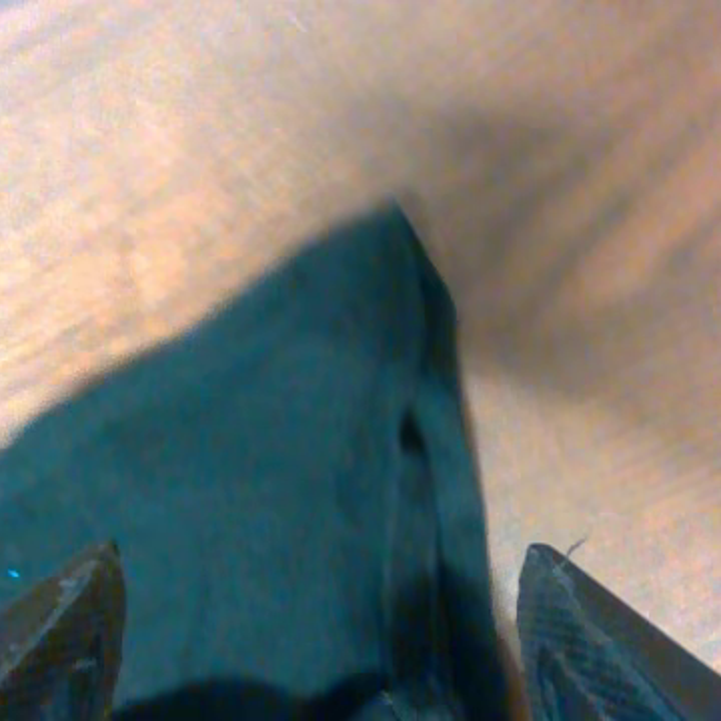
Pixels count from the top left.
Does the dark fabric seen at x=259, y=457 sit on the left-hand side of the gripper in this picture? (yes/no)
yes
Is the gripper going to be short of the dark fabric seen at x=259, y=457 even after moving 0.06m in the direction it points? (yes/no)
yes
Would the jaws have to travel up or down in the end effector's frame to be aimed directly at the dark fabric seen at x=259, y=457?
down
